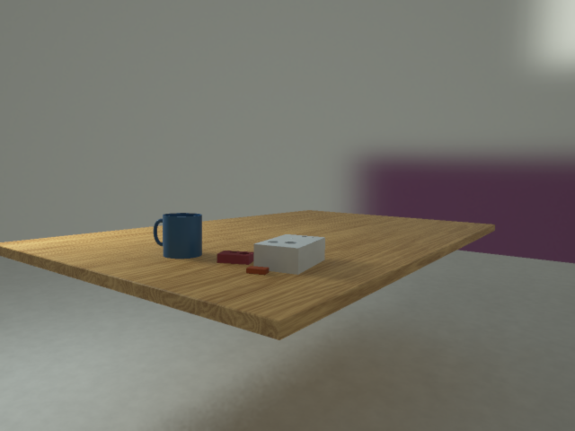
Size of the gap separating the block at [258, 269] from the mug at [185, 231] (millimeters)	203
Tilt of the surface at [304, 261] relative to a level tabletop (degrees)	90
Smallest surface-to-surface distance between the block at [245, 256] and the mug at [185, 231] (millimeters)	69
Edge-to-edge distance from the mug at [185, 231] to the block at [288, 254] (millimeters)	189
